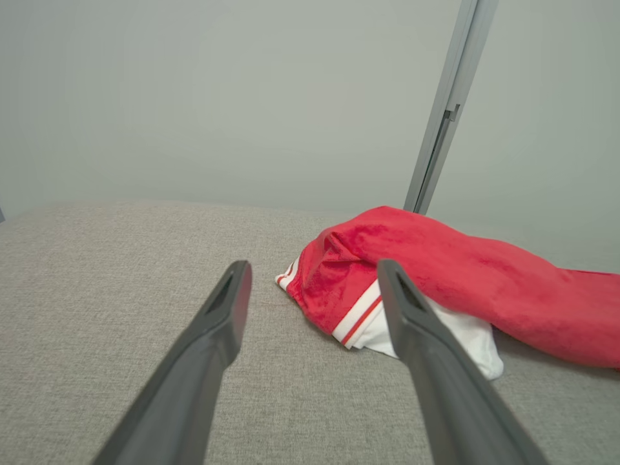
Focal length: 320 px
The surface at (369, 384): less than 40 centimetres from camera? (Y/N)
Y.
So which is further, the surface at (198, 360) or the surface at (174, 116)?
The surface at (174, 116).
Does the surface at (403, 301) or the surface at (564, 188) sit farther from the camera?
The surface at (564, 188).
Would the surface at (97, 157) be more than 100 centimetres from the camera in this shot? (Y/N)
N.
